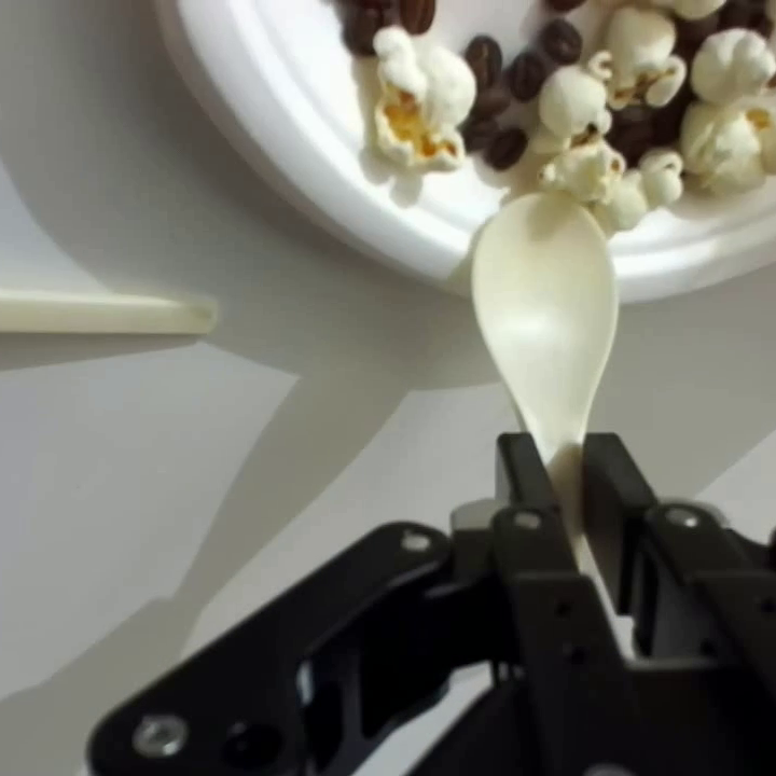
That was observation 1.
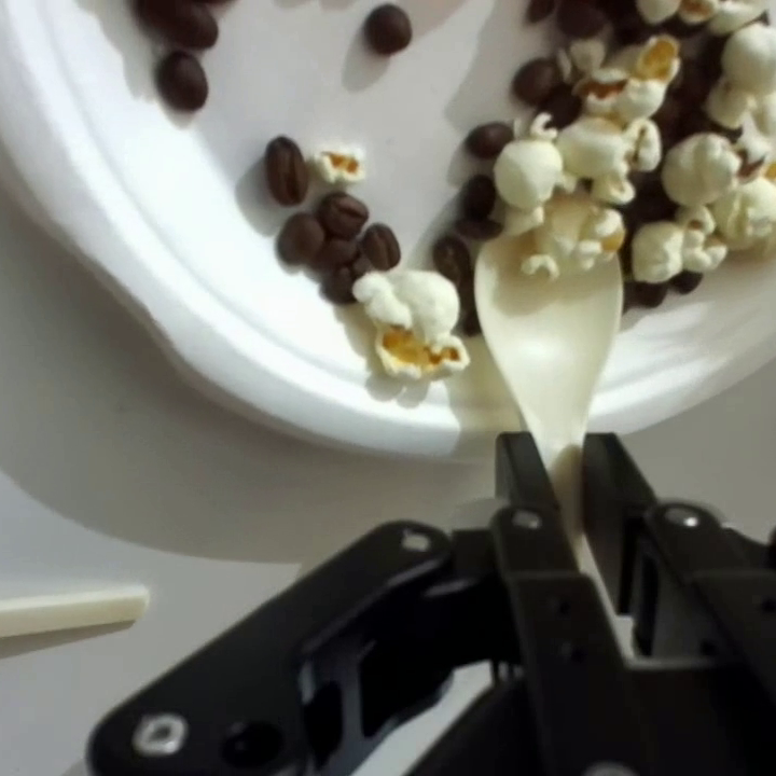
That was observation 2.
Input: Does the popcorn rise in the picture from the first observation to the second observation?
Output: No
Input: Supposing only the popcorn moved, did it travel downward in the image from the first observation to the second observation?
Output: Yes
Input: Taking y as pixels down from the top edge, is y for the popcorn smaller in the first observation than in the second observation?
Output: Yes
